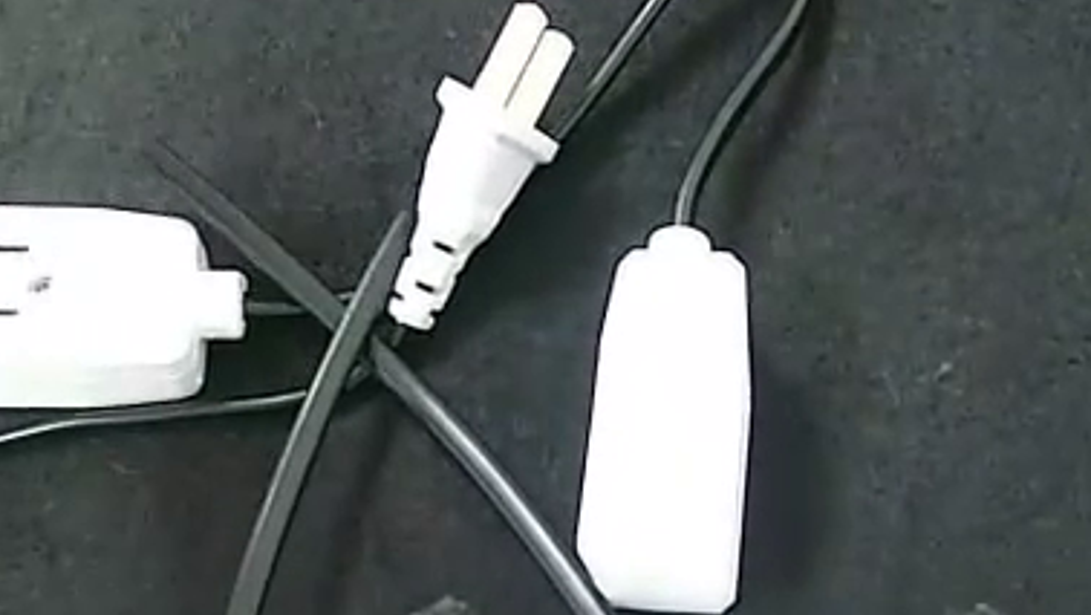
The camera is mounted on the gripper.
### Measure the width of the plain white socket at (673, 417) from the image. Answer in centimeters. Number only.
2.4

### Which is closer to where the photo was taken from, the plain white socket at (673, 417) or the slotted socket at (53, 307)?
plain white socket

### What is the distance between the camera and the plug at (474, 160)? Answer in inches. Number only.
8.4

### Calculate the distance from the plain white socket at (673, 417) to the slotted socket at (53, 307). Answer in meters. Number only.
0.105

